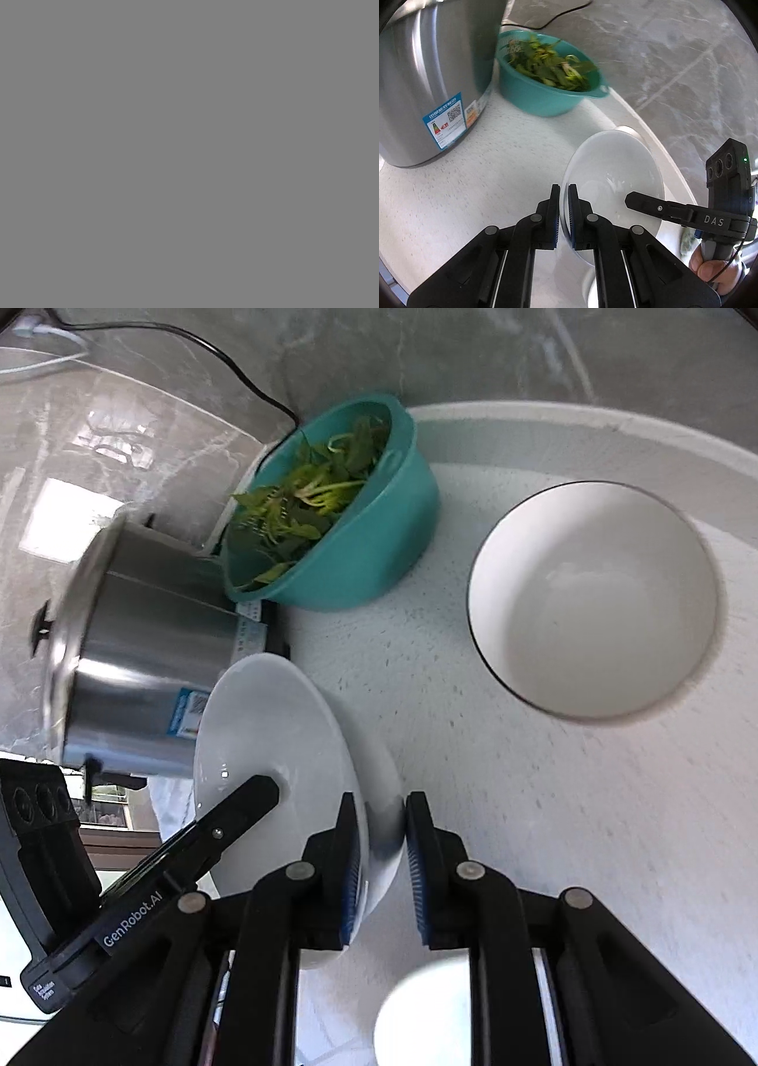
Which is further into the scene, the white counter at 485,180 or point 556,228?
white counter at 485,180

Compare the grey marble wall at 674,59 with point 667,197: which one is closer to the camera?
grey marble wall at 674,59

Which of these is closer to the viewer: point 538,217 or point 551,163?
point 538,217

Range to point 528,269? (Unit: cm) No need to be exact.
5

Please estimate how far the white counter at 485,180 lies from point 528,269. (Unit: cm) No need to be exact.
19

